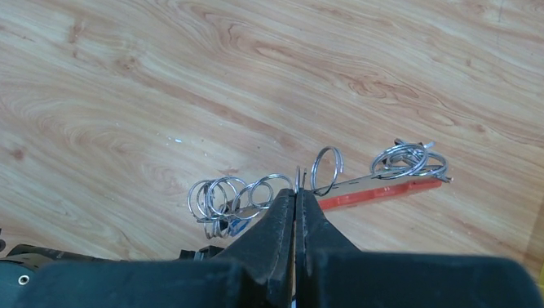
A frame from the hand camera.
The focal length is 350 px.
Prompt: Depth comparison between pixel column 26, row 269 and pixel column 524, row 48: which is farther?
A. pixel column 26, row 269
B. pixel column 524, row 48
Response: B.

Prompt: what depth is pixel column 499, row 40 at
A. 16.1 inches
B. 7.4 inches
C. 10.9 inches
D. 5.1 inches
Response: A.

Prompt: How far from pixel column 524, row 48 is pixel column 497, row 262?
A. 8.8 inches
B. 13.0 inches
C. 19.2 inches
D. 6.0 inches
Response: C.

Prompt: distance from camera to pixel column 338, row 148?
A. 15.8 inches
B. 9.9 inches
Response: A.

